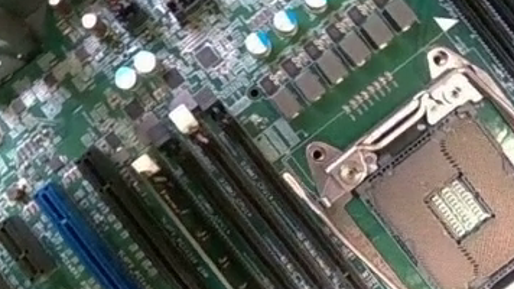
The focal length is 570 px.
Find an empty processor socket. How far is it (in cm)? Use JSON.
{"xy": [462, 203], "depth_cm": 20.8}
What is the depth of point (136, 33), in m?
0.214
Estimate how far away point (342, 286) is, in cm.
21.0
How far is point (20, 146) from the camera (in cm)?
21.8
